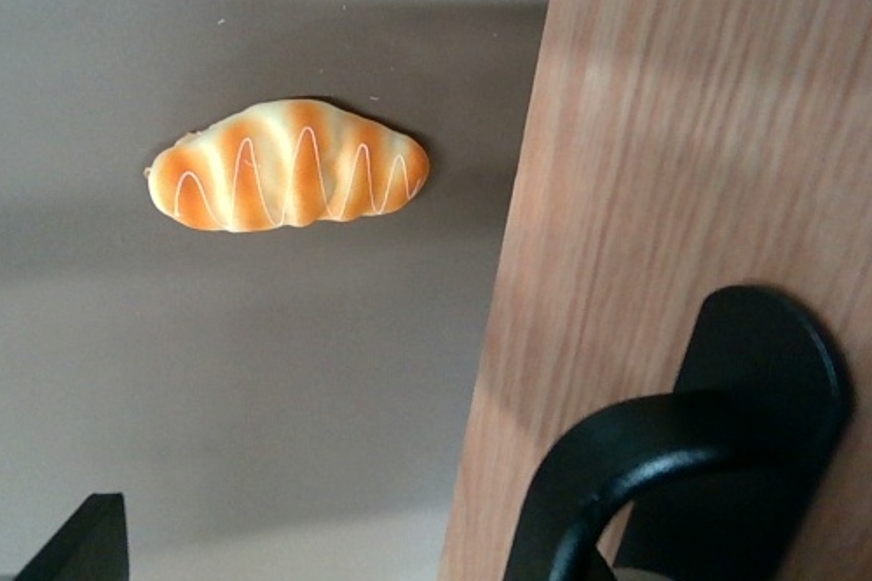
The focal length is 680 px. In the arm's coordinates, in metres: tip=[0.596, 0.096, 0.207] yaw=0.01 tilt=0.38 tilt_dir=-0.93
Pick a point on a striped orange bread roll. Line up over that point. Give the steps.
Striped orange bread roll: at (288, 168)
Where the gripper would land: (255, 198)
Offset right in the image ≈ 0.016 m
Offset up in the image ≈ 0.014 m
Image right, in the arm's axes = (cos(yaw), sin(yaw)) = (cos(0.01), sin(0.01)) = (1.000, 0.010)
Image up, in the arm's axes = (-sin(yaw), cos(yaw)) = (-0.010, 1.000)
Move = offset right × image right + offset up × image up = 0.016 × (1.000, 0.010) + 0.014 × (-0.010, 1.000) = (0.016, 0.014) m
Goal = tip + move = (0.596, 0.096) + (0.016, 0.014) = (0.612, 0.110) m
Length of the move = √(0.016² + 0.014²) = 0.021 m
Already lined up (within 0.02 m)? 0.021 ≥ 0.02, so no
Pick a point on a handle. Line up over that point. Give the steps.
Handle: at (763, 367)
Where the gripper would land: (255, 198)
Offset right in the image ≈ 0.068 m
Offset up in the image ≈ 0.052 m, after correcting for the viewing angle (in raw pixels, the point is below the landing spot)
Image right, in the arm's axes = (cos(yaw), sin(yaw)) = (cos(0.01), sin(0.01)) = (1.000, 0.010)
Image up, in the arm's axes = (-sin(yaw), cos(yaw)) = (-0.010, 1.000)
Move = offset right × image right + offset up × image up = 0.068 × (1.000, 0.010) + 0.052 × (-0.010, 1.000) = (0.067, 0.053) m
Goal = tip + move = (0.596, 0.096) + (0.067, 0.053) = (0.663, 0.149) m
Length of the move = √(0.067² + 0.053²) = 0.085 m
Already lined up (within 0.02 m)? 0.085 ≥ 0.02, so no
